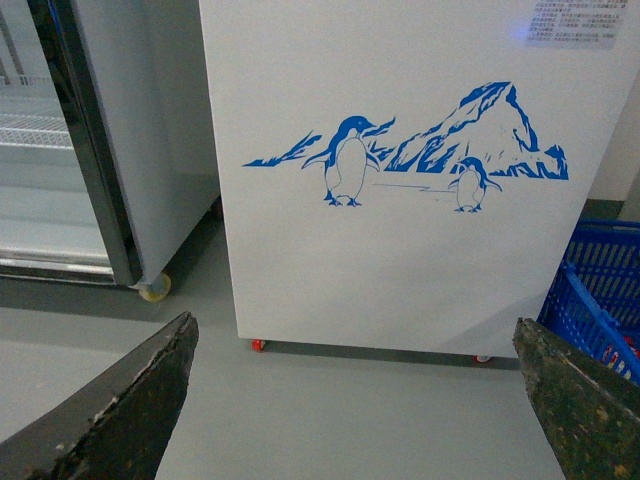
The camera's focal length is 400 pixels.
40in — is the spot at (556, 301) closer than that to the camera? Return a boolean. true
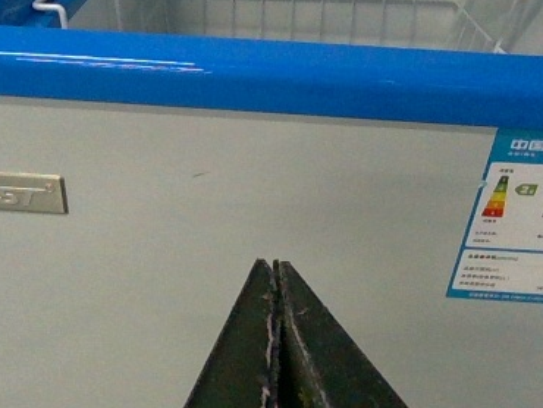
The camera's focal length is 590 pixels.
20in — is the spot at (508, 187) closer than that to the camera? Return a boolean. true
